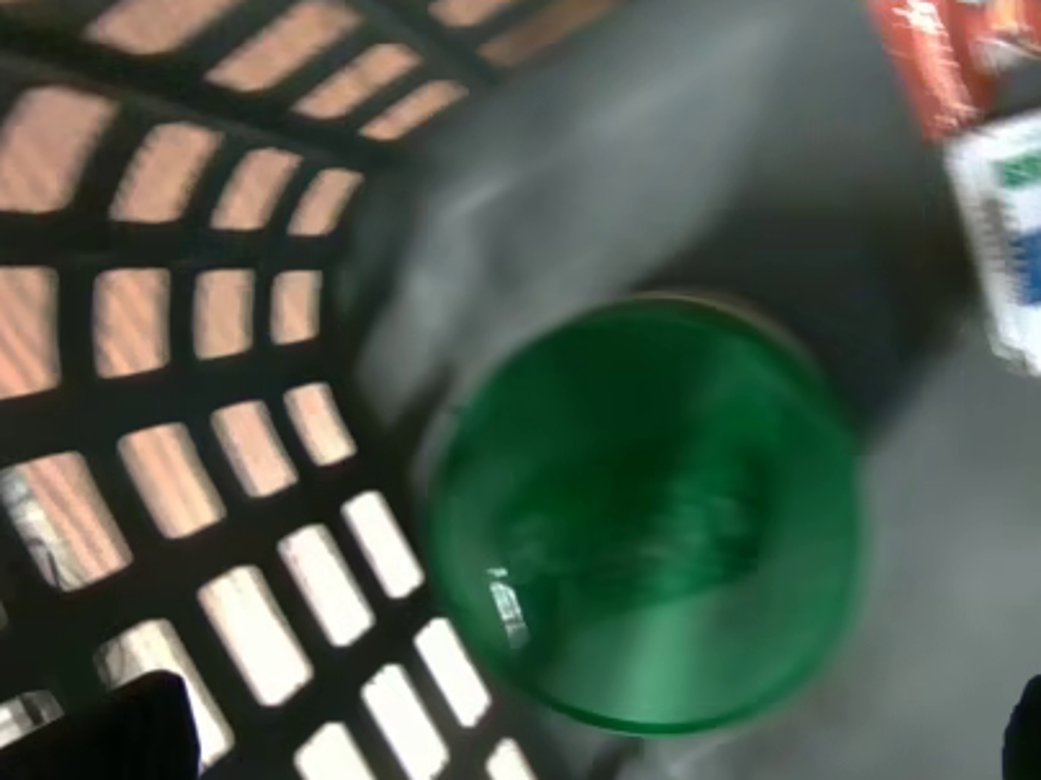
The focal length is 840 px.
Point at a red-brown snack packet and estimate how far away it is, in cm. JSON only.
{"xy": [972, 16], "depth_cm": 15.9}
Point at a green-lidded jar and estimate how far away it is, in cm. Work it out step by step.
Location: (648, 513)
Edge pixels: (428, 527), (855, 502)
Span in the image = sqrt((855 - 428)^2 + (527 - 502)^2) = 428 px
Actual span: about 6.4 cm
Distance = focal length * actual span / span in the image = 840 * 6.4 / 428 = 12.6 cm
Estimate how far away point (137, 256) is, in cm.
14.5
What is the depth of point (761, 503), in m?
0.119
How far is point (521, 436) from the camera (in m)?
0.125
